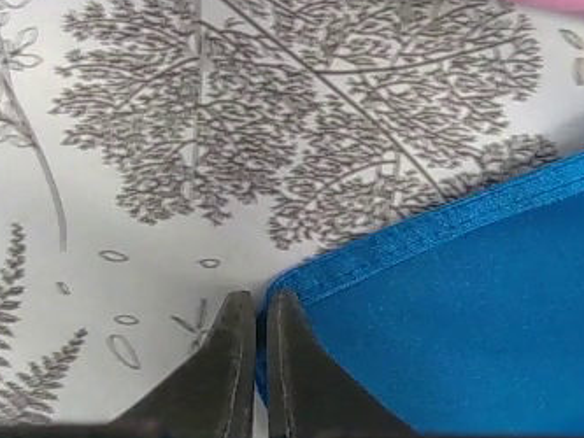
Depth of the spot at (553, 53) from the viewer? Roughly is fine. Use a full sentence.

The spot at (553, 53) appears at a camera distance of 5 in.

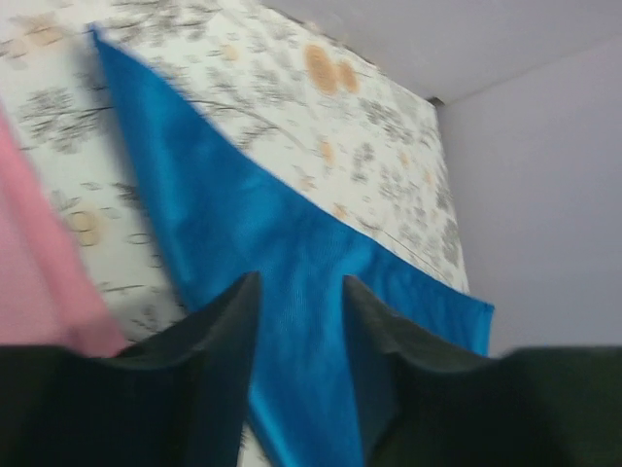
Depth of the spot at (202, 425) from the viewer? Roughly is fine. Use a full sentence.

The spot at (202, 425) appears at a camera distance of 3 in.

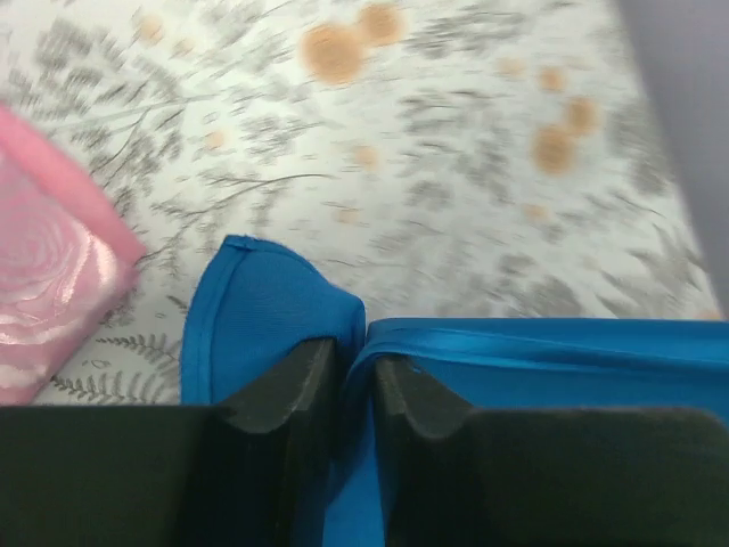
Depth of the spot at (179, 145) from the viewer? Roughly is fine. Use a full sentence.

The spot at (179, 145) appears at a camera distance of 9 in.

